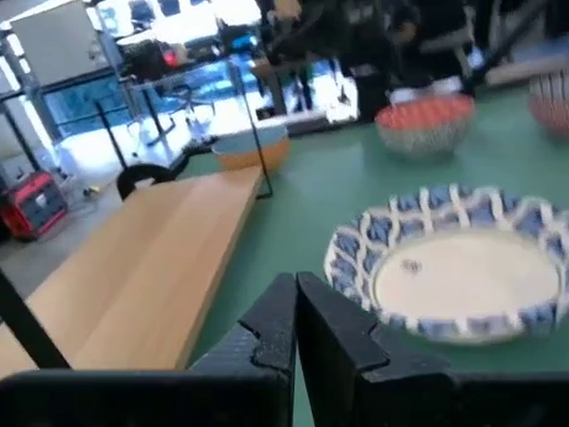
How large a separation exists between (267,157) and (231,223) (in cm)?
18.0

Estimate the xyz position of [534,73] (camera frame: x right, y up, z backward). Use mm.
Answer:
(460, 258, -771)

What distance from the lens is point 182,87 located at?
2926 millimetres

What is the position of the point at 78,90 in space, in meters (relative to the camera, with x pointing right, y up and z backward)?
(-1.551, 0.922, -2.910)

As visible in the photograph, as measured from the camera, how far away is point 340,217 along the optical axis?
0.488 metres

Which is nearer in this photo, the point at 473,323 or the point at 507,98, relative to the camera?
the point at 473,323

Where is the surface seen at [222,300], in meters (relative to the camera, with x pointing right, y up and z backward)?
(-0.063, -0.086, -0.394)

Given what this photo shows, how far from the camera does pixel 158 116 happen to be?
300.1cm

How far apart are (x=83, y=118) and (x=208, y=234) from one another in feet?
10.111

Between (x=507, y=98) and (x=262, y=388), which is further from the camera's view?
(x=507, y=98)

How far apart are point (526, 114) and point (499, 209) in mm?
369

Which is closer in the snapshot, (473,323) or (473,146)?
(473,323)

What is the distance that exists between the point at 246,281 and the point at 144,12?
287.4cm

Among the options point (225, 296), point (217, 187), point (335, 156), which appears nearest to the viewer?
point (225, 296)

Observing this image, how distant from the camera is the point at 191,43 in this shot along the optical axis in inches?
100.05

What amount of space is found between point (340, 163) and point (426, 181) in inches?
6.09

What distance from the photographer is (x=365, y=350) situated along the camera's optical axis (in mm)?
65

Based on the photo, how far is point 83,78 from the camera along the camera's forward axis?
113.02 inches

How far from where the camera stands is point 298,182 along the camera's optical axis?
611mm

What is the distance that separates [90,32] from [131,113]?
60.4cm

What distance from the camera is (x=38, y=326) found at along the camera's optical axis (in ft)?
0.491

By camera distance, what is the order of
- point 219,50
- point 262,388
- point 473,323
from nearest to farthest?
point 262,388 < point 473,323 < point 219,50

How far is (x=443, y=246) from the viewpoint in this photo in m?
0.365
